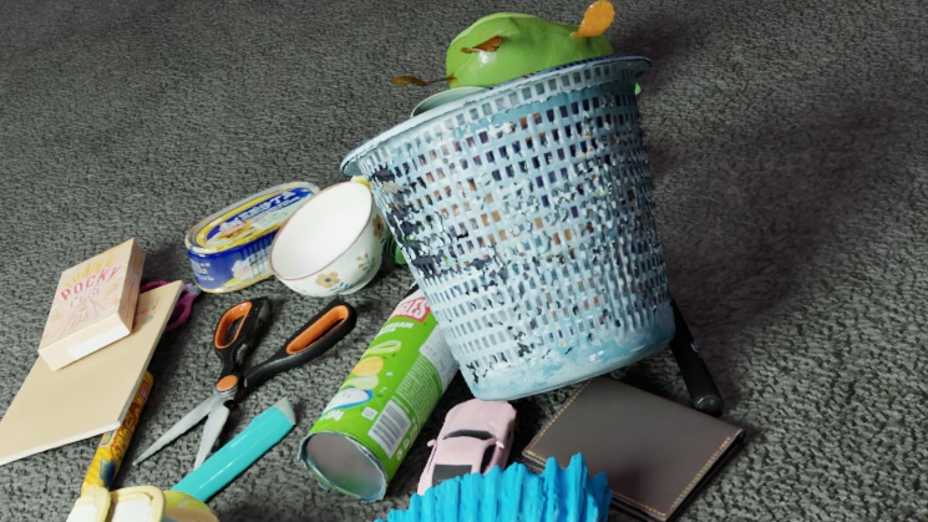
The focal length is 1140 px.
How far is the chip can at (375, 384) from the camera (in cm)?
87.0
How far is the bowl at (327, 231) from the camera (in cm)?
103.0
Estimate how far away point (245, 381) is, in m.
0.957
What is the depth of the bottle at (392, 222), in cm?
110.8
